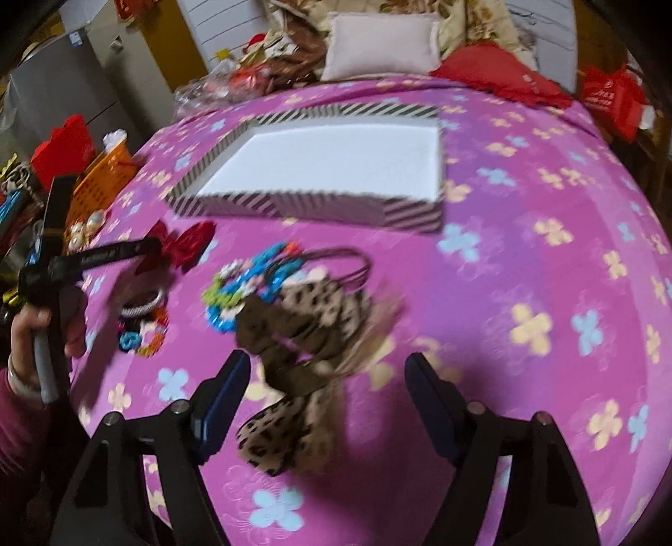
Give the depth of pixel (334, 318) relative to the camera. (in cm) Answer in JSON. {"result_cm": 15.3}
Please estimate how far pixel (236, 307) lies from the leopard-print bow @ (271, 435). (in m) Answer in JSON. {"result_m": 0.109}
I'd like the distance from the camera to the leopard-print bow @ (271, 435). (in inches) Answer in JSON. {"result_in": 4.9}
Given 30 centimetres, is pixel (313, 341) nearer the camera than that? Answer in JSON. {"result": true}
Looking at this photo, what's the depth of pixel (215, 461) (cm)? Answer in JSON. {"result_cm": 13.6}
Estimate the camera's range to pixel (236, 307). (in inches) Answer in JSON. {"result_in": 7.9}
